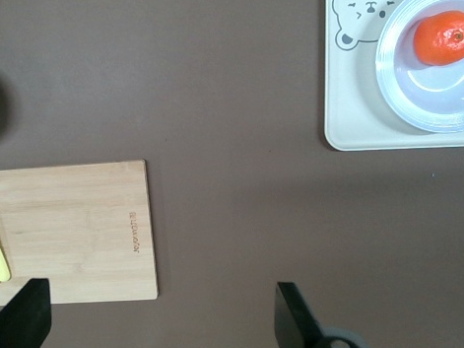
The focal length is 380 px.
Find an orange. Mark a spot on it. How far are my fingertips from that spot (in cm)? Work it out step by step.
Where the fingertips would meet: at (163, 303), depth ≈ 16.4 cm
Orange: at (446, 36), depth ≈ 52.1 cm
Ahead = object depth - fingertip depth = 52.1 - 16.4 = 35.7 cm
Right of the fingertips ≈ 36.8 cm
Down from the fingertips ≈ -23.0 cm
Straight-line distance = √(ahead² + right² + down²) = √(35.7² + 36.8² + (-23.0)²) = 56.2 cm
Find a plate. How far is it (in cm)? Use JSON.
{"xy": [390, 87], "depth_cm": 58.5}
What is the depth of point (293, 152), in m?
0.612
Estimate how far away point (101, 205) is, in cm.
62.7
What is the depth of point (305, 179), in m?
0.618
